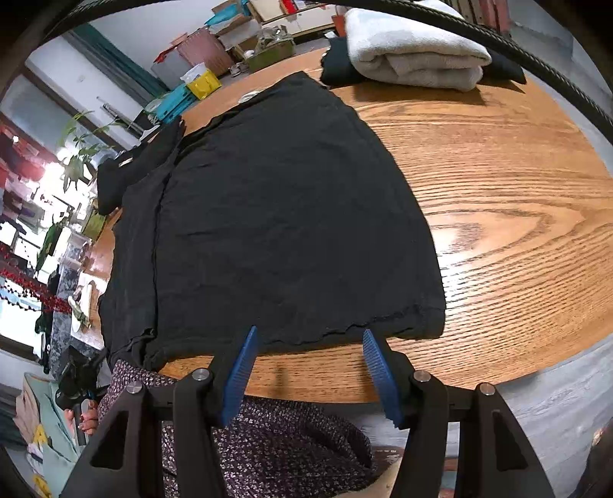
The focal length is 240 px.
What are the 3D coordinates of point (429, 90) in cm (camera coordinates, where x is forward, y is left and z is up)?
(22.6, -17.0, 24.7)

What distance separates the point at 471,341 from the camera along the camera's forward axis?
5.46 inches

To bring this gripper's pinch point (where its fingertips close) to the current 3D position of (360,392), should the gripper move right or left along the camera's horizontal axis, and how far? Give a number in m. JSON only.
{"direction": "right", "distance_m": 0.039}

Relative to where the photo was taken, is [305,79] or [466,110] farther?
[305,79]

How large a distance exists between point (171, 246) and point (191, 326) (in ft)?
0.43

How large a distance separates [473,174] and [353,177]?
0.12m

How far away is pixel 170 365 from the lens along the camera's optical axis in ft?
0.77

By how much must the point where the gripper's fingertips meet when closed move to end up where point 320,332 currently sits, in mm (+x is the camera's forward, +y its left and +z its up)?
(52, -9, -13)

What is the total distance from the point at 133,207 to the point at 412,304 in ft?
1.63

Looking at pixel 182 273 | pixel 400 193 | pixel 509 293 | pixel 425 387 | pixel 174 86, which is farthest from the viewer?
pixel 174 86

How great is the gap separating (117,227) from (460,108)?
0.64m

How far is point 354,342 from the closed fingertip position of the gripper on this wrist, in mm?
59

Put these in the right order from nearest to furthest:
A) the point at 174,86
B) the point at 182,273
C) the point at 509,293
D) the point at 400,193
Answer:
the point at 509,293, the point at 400,193, the point at 182,273, the point at 174,86

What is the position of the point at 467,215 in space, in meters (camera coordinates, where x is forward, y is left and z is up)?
(0.168, -0.138, 0.047)

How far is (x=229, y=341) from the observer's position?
211 millimetres

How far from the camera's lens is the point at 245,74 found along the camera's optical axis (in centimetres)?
157.0

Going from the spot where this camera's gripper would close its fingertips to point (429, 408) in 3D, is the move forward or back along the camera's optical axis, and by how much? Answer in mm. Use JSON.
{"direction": "back", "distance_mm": 72}

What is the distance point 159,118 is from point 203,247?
8.405 feet

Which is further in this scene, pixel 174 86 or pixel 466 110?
pixel 174 86

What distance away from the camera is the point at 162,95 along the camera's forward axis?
1775 millimetres

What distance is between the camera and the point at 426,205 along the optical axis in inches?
7.30

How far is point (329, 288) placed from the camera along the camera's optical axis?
192 millimetres

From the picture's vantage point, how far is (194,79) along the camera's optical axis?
1.47 meters

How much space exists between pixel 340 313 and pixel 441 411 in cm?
12.8

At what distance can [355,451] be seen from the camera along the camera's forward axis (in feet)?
1.01

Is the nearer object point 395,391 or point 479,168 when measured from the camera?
point 395,391

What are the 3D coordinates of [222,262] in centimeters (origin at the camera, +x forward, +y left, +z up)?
(24.8, 9.2, 0.7)
